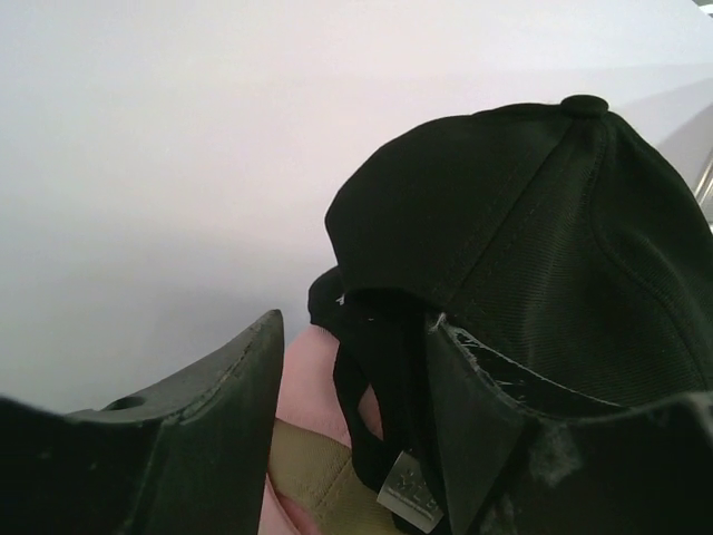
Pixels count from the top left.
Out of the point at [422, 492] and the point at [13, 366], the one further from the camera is the point at [13, 366].
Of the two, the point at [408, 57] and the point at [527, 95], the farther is the point at [527, 95].
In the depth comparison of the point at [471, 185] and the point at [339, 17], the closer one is the point at [471, 185].
